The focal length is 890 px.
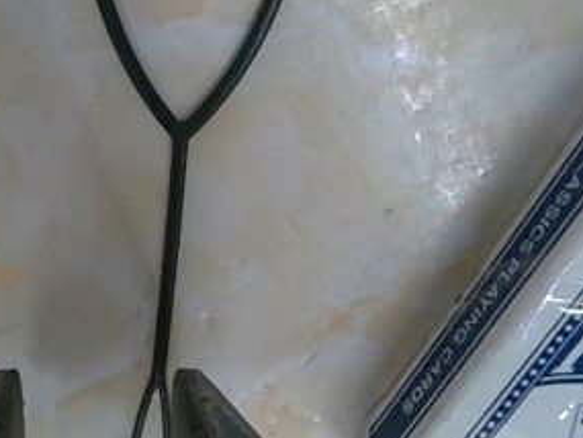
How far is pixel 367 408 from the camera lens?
0.16 metres

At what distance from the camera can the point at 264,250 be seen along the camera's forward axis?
15.0cm

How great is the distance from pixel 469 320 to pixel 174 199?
0.167 ft

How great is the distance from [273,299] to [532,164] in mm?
47

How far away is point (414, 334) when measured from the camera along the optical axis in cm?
15.9

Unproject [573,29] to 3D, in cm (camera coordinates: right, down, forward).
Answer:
(4.2, -2.8, 14.5)

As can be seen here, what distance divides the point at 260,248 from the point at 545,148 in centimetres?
4.7

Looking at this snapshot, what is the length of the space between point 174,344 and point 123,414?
0.02 meters

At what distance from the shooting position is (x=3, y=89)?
13.6 centimetres

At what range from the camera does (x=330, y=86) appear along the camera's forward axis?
0.14 meters

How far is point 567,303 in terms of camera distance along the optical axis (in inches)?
5.46

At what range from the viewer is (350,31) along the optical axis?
14.1 centimetres

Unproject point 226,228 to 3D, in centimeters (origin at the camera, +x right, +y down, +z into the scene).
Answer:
(-1.1, 0.2, 14.8)

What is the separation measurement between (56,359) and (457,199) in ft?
0.24

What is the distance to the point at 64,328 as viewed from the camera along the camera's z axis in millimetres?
150

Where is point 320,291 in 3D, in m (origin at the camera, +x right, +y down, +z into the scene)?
(0.004, 0.012, 0.154)

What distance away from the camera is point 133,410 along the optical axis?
15.7 centimetres
